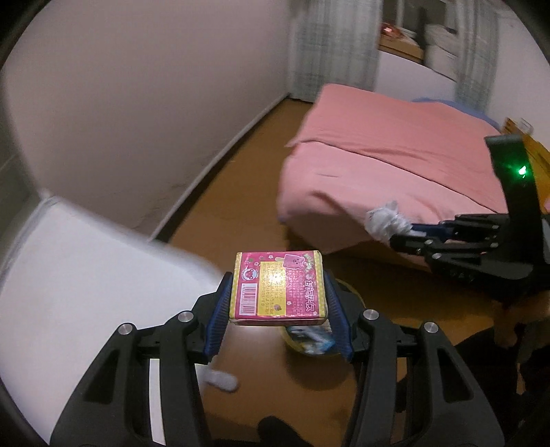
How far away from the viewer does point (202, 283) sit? 146 mm
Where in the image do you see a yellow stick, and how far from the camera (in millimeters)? This image doesn't seem to have a yellow stick in it.
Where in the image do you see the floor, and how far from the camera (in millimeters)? (220, 213), 1062 mm
